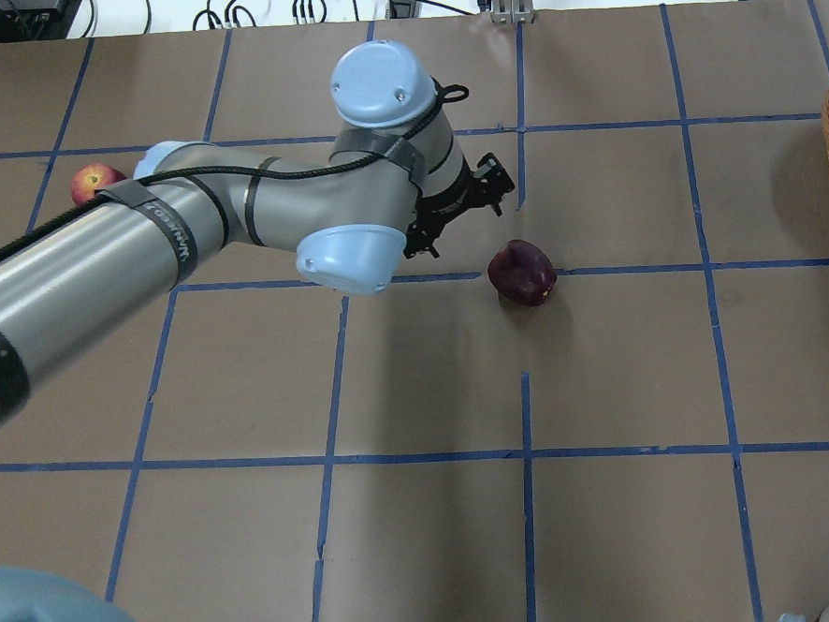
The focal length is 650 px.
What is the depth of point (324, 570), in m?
0.744
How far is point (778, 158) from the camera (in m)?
0.940
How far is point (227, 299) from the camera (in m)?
0.898
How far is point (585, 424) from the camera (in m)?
0.798
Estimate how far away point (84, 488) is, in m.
0.798
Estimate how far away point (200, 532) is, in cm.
76.9
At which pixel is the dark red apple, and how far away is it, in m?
(522, 274), 0.811 m
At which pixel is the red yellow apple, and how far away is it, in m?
(89, 177), 0.907 m
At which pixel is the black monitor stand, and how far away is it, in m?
(28, 11), 1.227 m
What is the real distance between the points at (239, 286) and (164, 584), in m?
0.375
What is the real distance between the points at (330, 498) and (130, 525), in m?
0.239
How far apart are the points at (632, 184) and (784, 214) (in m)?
0.211
